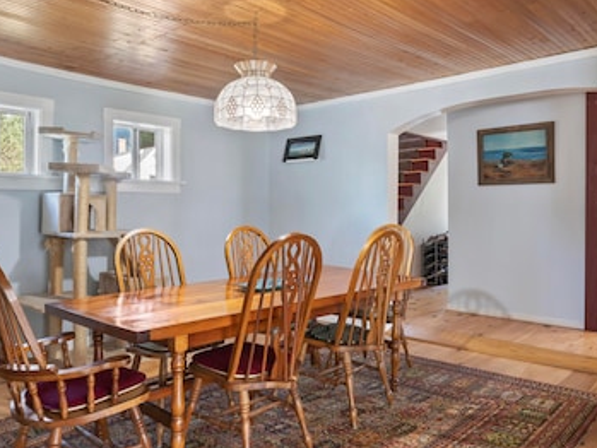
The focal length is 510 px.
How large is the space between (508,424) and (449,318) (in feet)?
7.73

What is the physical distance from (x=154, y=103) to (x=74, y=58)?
99 cm

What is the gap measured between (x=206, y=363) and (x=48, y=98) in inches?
110

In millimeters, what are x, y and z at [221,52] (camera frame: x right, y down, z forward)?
(-534, -1202, 3514)

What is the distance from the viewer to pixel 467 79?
407 cm

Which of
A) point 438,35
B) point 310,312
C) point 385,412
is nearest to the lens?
point 310,312

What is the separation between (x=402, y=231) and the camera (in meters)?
2.95

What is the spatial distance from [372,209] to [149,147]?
215 cm

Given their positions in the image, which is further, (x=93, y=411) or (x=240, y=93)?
(x=240, y=93)

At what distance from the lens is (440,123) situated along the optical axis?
6291 millimetres

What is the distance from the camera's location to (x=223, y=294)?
246 cm

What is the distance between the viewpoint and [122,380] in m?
1.91

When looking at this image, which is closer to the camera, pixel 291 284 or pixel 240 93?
pixel 291 284

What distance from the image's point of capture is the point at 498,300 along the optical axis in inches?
192

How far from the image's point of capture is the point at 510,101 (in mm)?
4650

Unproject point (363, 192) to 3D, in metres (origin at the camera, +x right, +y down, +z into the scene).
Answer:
(0.62, -0.30, 4.80)

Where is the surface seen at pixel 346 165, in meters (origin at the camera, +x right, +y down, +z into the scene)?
(0.47, -0.58, 4.92)

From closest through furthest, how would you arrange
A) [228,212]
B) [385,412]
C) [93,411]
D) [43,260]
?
[93,411] → [385,412] → [43,260] → [228,212]

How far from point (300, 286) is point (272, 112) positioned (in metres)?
1.01

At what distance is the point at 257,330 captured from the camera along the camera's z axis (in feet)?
6.73

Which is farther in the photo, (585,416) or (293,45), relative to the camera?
(293,45)

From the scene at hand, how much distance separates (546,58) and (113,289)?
3580 millimetres

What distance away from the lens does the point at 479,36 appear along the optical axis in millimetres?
3172
